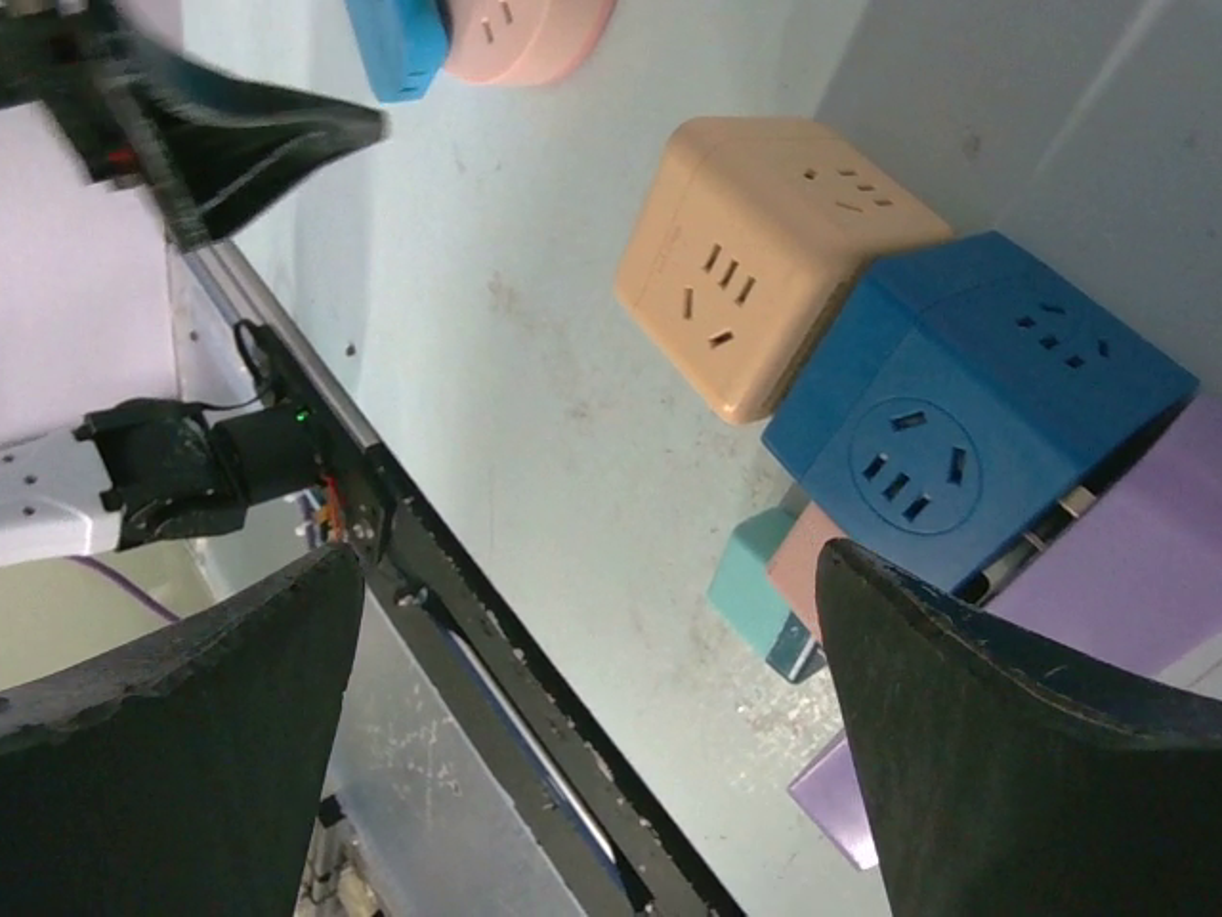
Query: What is the distance between the camera and the plug located at (524,39)?
a) 7.5 cm
b) 27.5 cm
c) 4.0 cm
d) 14.4 cm
Result: b
Query: Width across the tan socket cube located at (776,211), please.
a) 7.0 cm
b) 4.6 cm
Result: a
